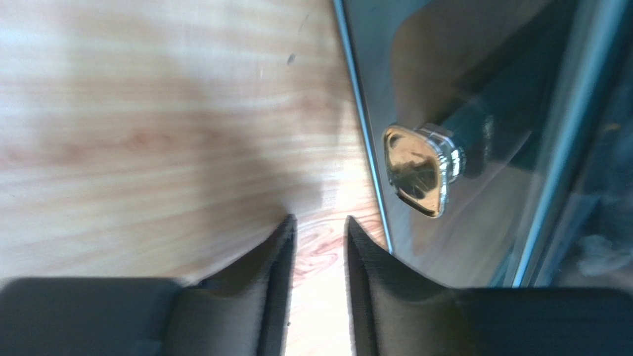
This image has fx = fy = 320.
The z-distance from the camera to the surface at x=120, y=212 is 10.0 cm.
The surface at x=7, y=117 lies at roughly 7.4 cm from the camera.
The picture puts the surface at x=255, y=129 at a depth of 11.9 cm.
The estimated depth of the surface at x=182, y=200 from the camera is 11.2 cm.
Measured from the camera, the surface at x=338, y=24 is 12.1 cm away.
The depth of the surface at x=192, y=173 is 11.0 cm.
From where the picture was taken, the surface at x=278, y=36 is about 10.8 cm away.
